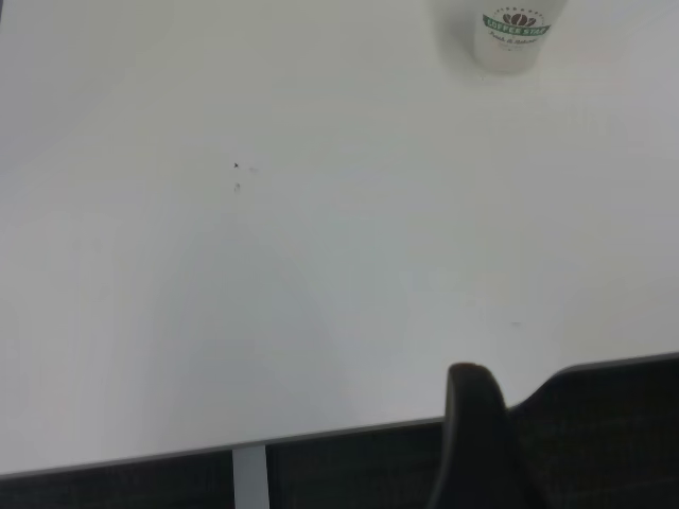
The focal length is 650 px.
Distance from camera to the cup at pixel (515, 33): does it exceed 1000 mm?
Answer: Nope
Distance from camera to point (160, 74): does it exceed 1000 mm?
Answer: Nope
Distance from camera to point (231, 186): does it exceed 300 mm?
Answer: Yep
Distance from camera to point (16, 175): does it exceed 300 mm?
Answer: Yep
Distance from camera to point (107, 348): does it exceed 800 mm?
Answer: Nope
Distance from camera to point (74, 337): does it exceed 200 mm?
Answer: Yep
